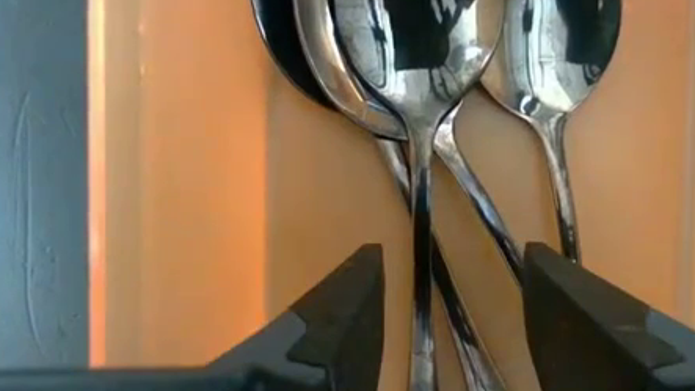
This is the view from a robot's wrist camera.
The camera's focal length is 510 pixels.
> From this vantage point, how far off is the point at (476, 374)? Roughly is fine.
The point at (476, 374) sits about 0.12 m away.
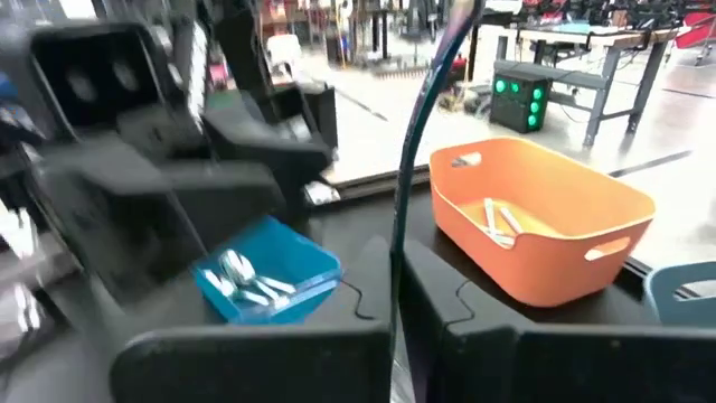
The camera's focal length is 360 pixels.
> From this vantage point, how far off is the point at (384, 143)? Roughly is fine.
The point at (384, 143) sits about 2.95 m away.
